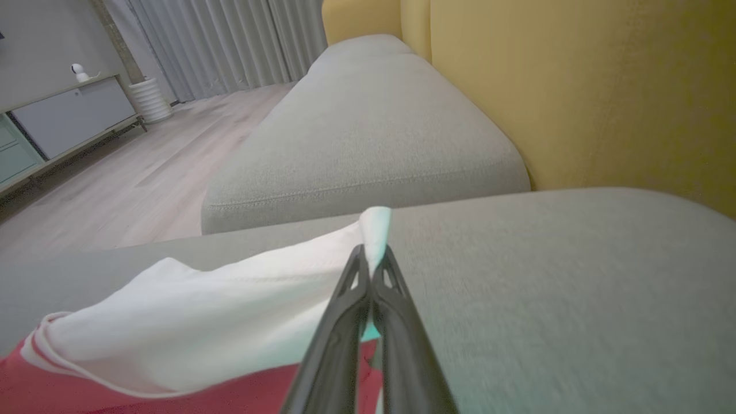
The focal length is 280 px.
(1) Give the 3D distance separating the low cabinet near (74,115) and the surface at (436,17). Tell me briefly.
Solution: Close to 2.397 m.
(2) What's the distance to the white ribbed cylinder near (151,100) from the camera position? Tell me briefly.
Solution: Roughly 2.578 m.
(3) Estimate the real-world distance between the surface at (643,112) and the white ribbed cylinder near (151,100). Tell me briefly.
Solution: roughly 3.435 m
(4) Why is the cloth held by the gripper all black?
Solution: The cloth isn't black; it's white and red.
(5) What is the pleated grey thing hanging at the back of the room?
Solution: A curtain
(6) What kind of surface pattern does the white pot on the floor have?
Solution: Horizontal ribs
